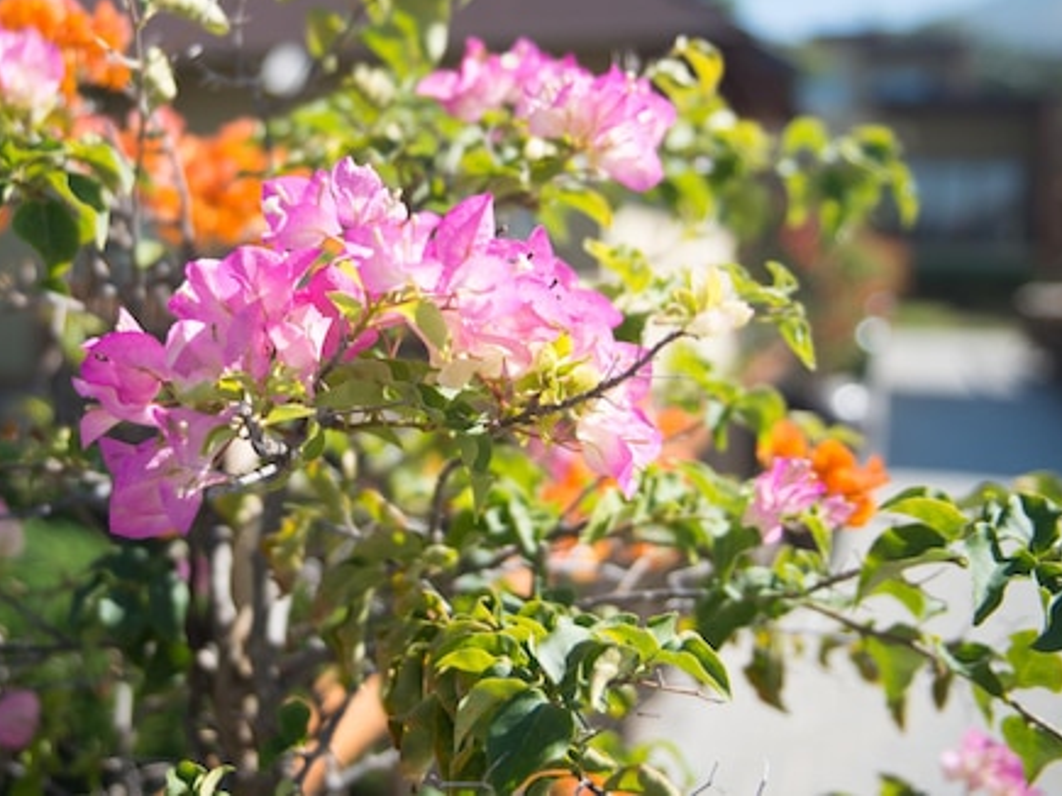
From the pink bougainvillea flower at (384, 299) to the surface at (364, 306) it is 0.9 cm.
The pink bougainvillea flower at (384, 299) lies at roughly 74.6 cm from the camera.
The picture puts the surface at (526, 653) at a depth of 76.5 cm.
The range from the camera to the surface at (364, 306) is 75.0 cm.
The surface at (233, 352) lies at roughly 73.7 cm from the camera.
The straight-line distance between the surface at (526, 653) and the surface at (1046, 557) is 22.3 cm.
The z-distance from the camera to the surface at (1046, 557) is 81.1 cm.
